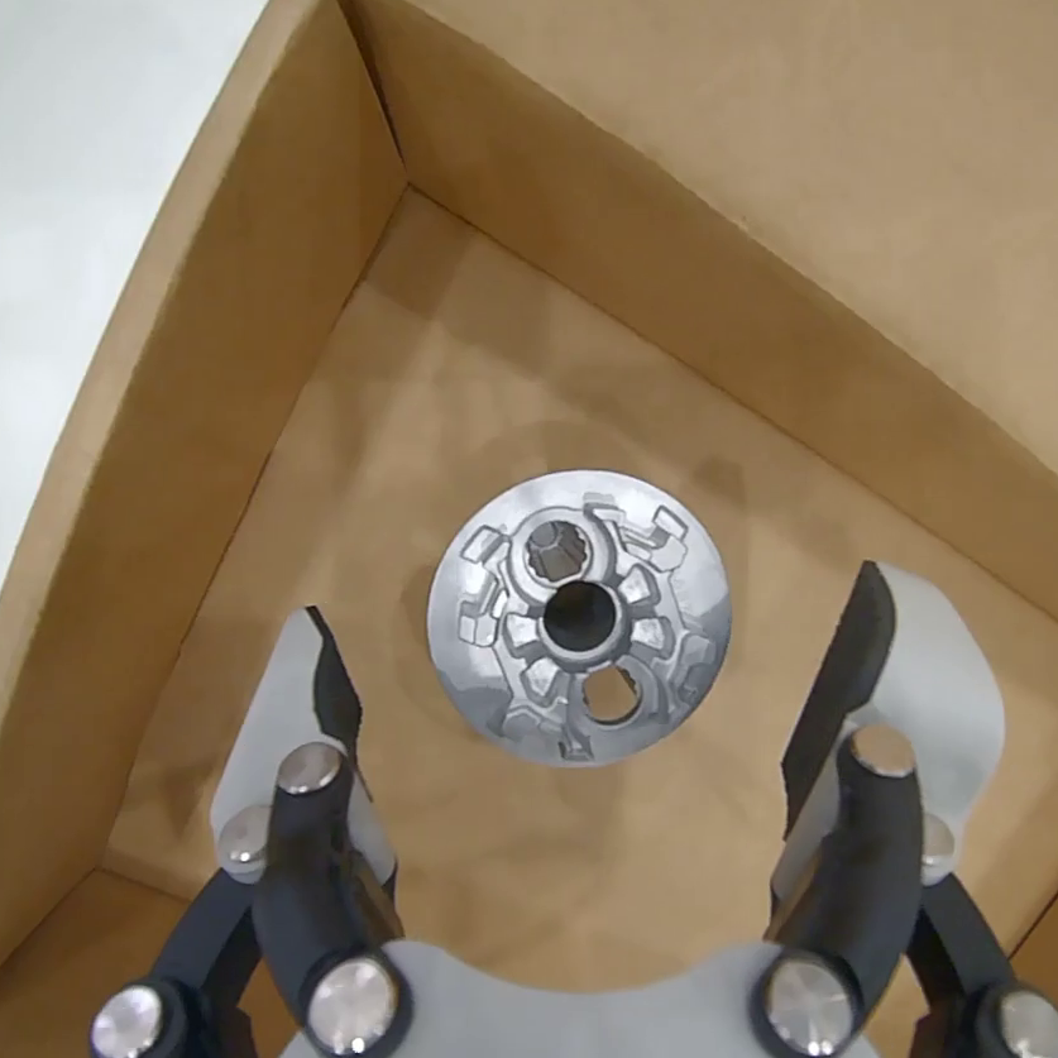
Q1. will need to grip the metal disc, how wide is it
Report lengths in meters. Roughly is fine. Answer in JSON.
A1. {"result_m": 0.06}

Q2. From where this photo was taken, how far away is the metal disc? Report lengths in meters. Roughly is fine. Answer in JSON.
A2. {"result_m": 0.11}

